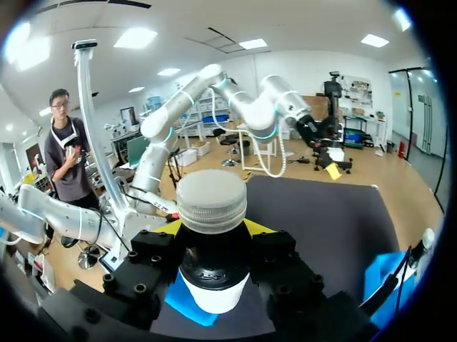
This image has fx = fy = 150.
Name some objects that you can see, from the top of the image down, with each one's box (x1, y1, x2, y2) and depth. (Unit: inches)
1. blue storage bin: [202, 115, 229, 123], 167.0 in
2. black office chair: [213, 128, 240, 167], 119.6 in
3. green monitor: [127, 137, 150, 168], 41.1 in
4. white storage box: [191, 142, 210, 157], 127.6 in
5. white storage box: [171, 149, 197, 167], 115.5 in

